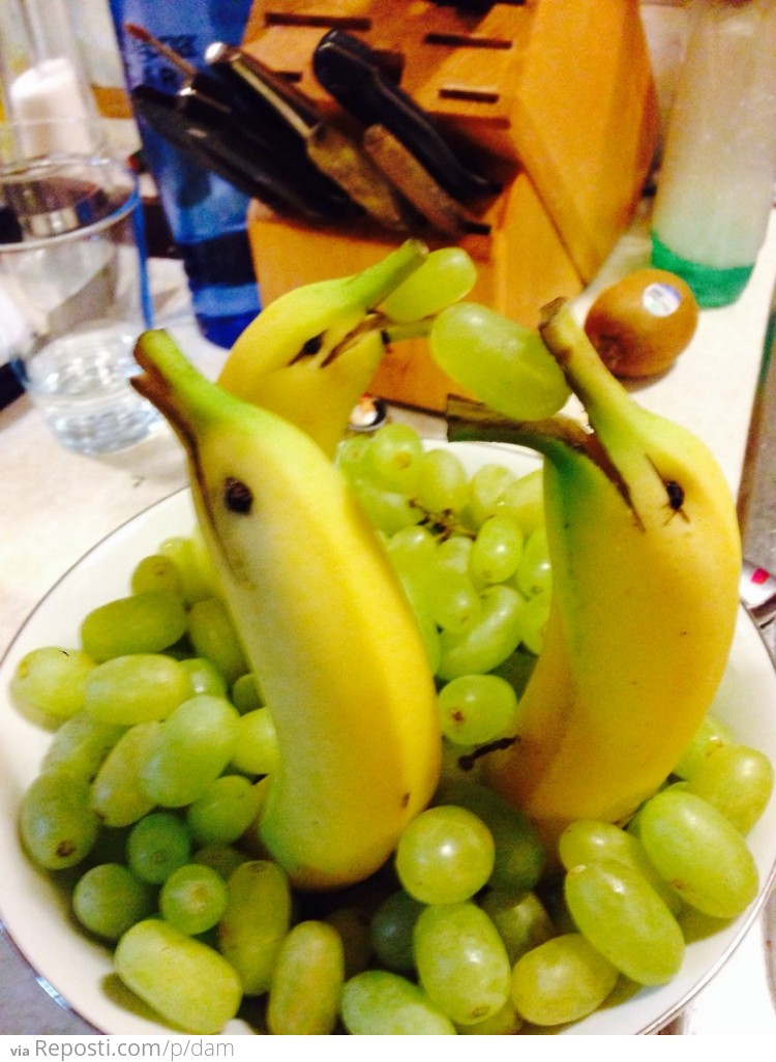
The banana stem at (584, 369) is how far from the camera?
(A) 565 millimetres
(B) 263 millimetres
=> (B) 263 millimetres
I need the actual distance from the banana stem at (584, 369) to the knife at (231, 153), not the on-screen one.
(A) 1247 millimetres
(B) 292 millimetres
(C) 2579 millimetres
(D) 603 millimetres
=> (B) 292 millimetres
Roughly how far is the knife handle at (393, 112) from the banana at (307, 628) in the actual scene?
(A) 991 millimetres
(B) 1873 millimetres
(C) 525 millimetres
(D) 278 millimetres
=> (D) 278 millimetres
